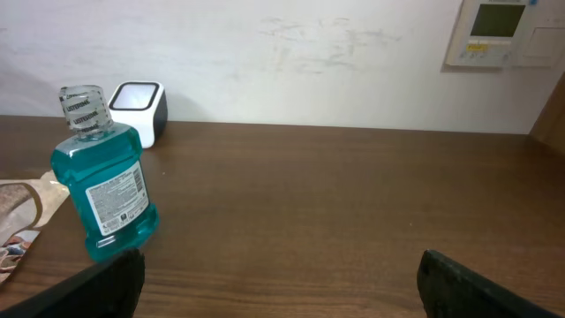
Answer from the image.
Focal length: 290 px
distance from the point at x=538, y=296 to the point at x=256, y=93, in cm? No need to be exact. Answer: 52
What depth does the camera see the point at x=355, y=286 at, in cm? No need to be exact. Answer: 28
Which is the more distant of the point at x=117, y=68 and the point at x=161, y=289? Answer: point at x=117, y=68
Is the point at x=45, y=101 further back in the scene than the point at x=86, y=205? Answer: Yep
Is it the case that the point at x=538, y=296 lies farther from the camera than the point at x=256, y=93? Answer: Nope
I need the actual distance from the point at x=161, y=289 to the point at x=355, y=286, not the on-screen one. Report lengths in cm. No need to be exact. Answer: 19
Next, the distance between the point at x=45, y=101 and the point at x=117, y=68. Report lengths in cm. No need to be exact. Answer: 19
